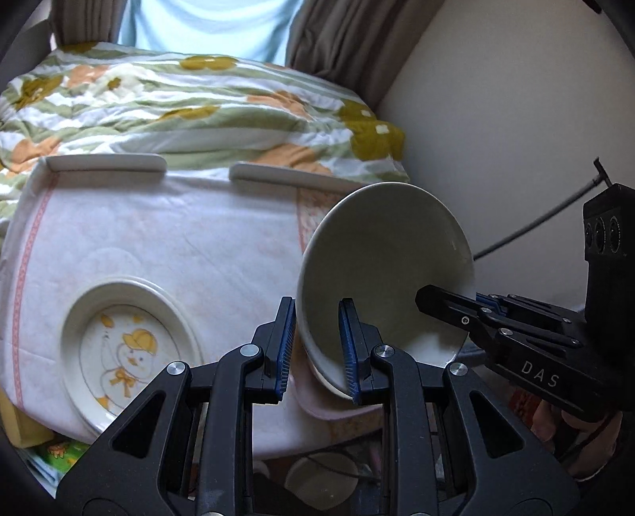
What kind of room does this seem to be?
It looks like a bedroom, with a cloth-covered table set up beside a bed.
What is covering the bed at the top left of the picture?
It is a colourful patterned bedspread with green, orange, yellow and white on it.
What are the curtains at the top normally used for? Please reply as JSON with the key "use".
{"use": "covering a window to block light and give privacy"}
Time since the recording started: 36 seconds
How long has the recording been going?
36 seconds
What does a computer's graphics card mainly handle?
Rendering images and video
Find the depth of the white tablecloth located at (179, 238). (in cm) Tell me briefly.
Looks like 28.9cm.
